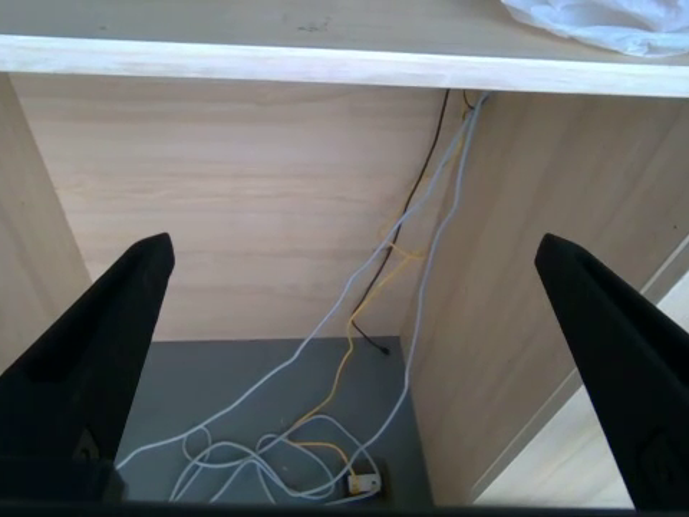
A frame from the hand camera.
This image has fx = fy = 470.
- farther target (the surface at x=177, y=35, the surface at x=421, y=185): the surface at x=421, y=185
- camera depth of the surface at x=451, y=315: 92.2 centimeters
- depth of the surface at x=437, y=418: 100.1 centimeters
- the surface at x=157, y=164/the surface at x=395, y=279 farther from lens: the surface at x=395, y=279
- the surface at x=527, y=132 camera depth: 67.2 centimeters
